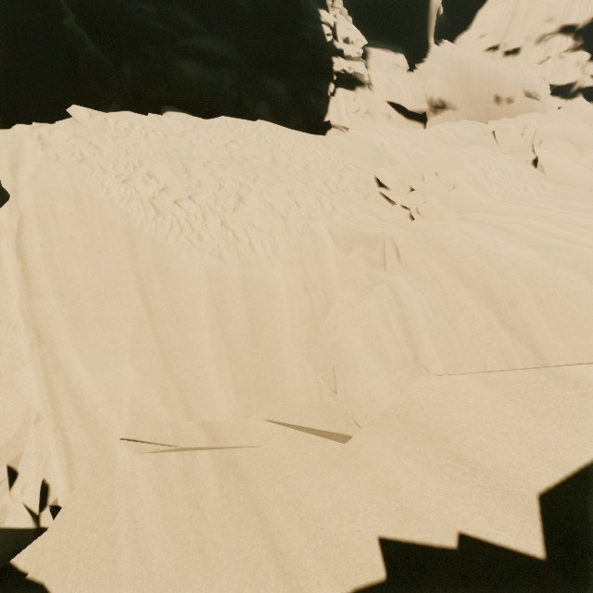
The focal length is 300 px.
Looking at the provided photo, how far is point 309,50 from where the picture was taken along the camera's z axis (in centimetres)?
1827

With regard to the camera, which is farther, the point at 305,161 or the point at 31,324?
the point at 305,161

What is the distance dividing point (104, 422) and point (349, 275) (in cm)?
569

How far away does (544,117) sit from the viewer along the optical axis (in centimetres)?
1537

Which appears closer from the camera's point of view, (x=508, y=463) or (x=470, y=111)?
(x=508, y=463)

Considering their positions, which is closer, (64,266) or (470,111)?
(64,266)

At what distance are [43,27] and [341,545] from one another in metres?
24.0

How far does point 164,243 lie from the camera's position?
6.05 metres

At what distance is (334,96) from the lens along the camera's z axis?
19734 millimetres

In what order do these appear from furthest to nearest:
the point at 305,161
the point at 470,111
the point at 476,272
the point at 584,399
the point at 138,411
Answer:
the point at 470,111 → the point at 305,161 → the point at 138,411 → the point at 476,272 → the point at 584,399

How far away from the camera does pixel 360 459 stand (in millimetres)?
2998

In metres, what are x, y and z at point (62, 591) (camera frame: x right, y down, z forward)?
(-2.24, 2.83, 2.84)

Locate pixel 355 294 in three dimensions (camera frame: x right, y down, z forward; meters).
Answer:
(0.97, -0.04, 4.89)

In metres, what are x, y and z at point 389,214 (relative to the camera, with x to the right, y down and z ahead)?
(2.96, -2.61, 9.42)

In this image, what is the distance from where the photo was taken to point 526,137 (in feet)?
43.5

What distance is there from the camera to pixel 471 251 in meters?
5.17

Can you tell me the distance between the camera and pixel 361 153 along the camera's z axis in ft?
42.4

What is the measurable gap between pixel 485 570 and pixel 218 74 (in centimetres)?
1990

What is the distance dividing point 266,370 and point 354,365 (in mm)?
2624

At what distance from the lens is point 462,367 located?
446 centimetres

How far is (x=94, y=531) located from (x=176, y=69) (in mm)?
17844

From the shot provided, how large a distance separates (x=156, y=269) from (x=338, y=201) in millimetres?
5888

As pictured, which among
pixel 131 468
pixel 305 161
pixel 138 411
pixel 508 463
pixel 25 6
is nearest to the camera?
pixel 508 463
